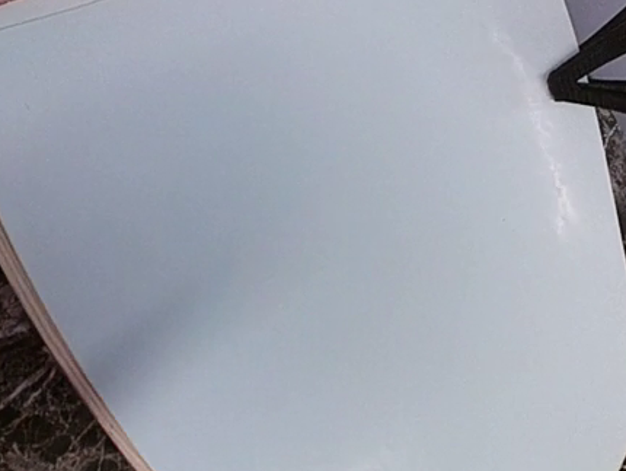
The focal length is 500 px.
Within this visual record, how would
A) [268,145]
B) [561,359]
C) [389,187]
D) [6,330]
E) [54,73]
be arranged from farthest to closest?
[561,359], [389,187], [268,145], [54,73], [6,330]

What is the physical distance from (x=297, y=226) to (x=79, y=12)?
143mm

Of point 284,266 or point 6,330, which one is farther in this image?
point 284,266

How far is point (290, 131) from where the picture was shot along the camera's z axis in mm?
229

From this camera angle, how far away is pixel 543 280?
11.49 inches

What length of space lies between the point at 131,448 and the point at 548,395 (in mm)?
247

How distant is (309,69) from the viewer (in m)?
0.239

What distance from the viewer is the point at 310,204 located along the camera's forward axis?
8.93 inches

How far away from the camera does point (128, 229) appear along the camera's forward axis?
18.6 cm

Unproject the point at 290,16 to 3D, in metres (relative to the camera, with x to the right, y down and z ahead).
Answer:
(-0.012, -0.111, 0.239)

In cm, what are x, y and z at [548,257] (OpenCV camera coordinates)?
(15.0, 1.3, 29.4)

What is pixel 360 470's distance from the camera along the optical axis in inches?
8.17

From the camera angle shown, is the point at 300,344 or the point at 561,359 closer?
the point at 300,344

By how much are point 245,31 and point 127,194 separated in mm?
100

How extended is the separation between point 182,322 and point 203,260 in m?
0.027

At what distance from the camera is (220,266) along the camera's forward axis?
20.0 centimetres

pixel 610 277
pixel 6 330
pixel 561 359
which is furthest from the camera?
pixel 610 277

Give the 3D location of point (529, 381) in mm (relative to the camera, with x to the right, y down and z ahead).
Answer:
(131, 88, 275)

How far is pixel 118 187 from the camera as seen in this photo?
18.7 centimetres

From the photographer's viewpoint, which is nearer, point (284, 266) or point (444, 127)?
point (284, 266)

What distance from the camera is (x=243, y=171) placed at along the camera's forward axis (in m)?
0.215

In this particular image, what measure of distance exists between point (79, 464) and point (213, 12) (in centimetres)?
20.5

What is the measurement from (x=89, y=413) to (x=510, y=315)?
0.228 meters
